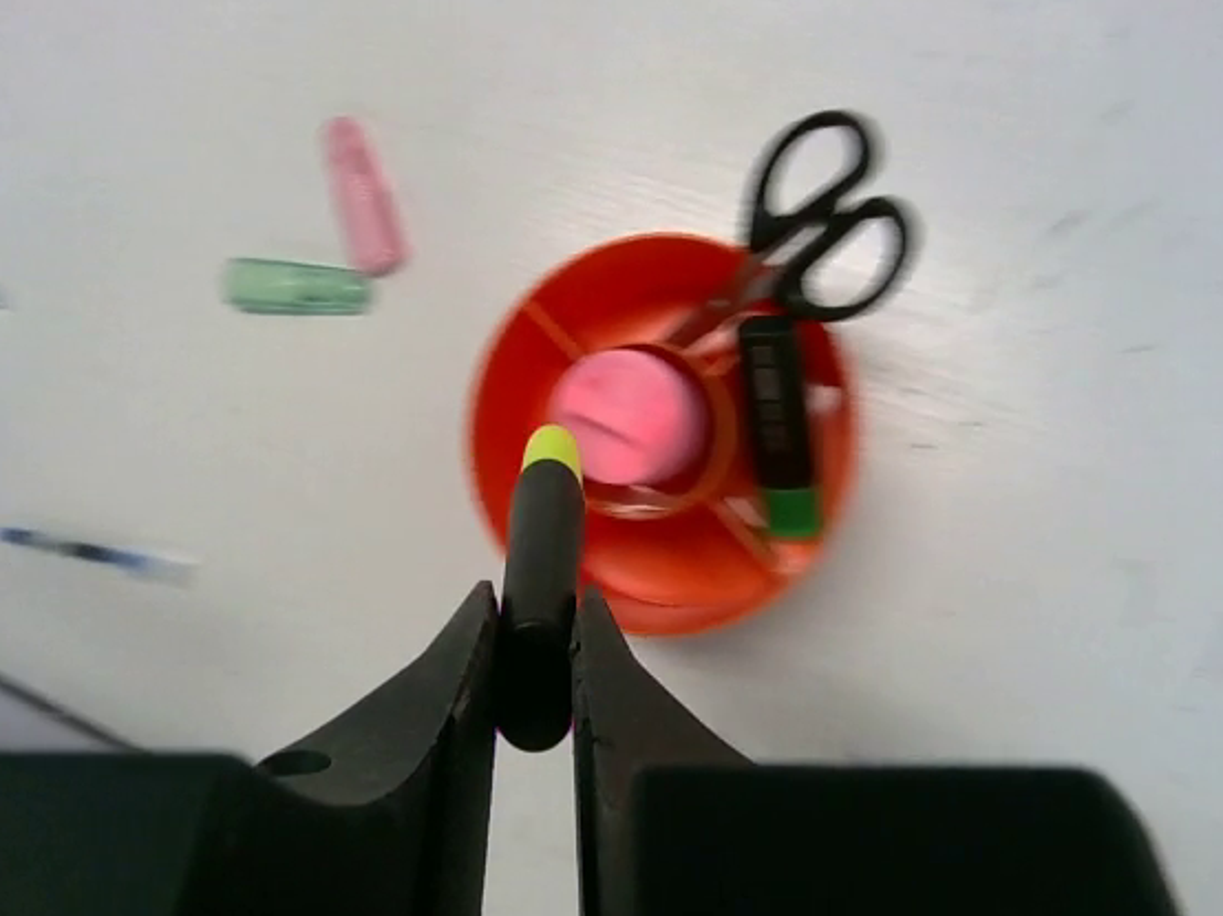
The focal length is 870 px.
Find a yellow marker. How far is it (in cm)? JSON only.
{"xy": [544, 515], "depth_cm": 16.9}
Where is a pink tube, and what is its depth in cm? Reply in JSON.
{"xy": [628, 416], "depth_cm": 25.9}
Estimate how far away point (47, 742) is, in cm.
52.7
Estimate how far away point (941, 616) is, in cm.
38.2
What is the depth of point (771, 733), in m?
0.404
